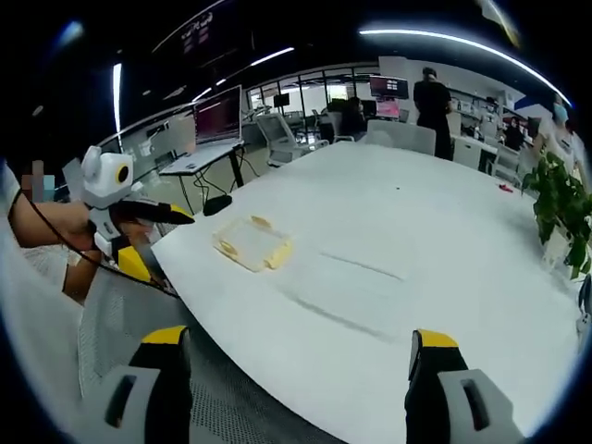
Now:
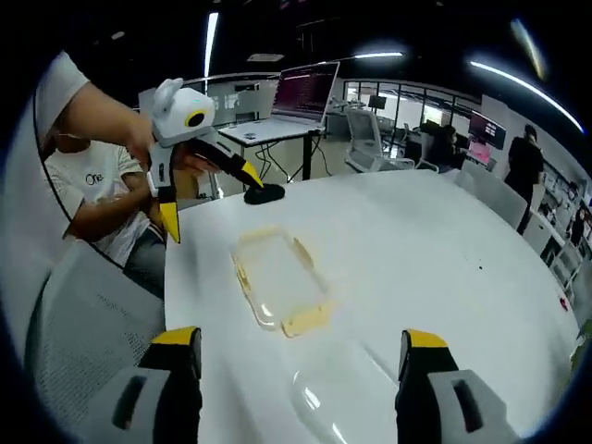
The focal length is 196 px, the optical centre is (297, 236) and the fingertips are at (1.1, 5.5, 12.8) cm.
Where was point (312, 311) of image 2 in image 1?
[281, 247]
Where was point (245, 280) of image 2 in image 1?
[232, 250]
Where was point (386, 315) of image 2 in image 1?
[336, 236]
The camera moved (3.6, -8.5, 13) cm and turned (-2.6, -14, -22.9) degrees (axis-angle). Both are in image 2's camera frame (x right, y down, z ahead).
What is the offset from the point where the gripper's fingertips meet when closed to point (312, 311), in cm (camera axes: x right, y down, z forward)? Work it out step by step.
In image 1: (281, 247)
Lens distortion: small
Without the rotation = (281, 247) rotated by (2.6, 14, 22.9) degrees = (327, 241)
Shift in y = 241 − 311 = -70 px
Pixels from centre = 241 − 236 = 5 px
Depth = (focal length × move down − pixels from centre × move ahead) / shift = (196 × (-8.5) − 5 × 13) / (-70) = (-1666 − 65) / (-70) = -1731 / (-70) = 24.7 cm
Right of the camera ≈ 2.1 cm
Down from the camera ≈ 10.0 cm
Offset = (right, down, depth) − fingertips = (2.1, 10.0, 24.7) − (1.1, 5.5, 12.8) = (1.0, 4.5, 11.9) cm
Would the fingertips close on that exact spot? no
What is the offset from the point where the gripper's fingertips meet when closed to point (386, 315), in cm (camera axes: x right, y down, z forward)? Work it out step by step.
In image 1: (336, 236)
Lens distortion: too large to triangulate
Estimated depth ≈ 23.6 cm
Right of the camera ≈ 12.4 cm
Down from the camera ≈ 11.1 cm
Offset = (right, down, depth) − fingertips = (12.4, 11.1, 23.6) − (1.1, 5.5, 12.8) = (11.3, 5.6, 10.8) cm
Would the fingertips close on that exact spot? no
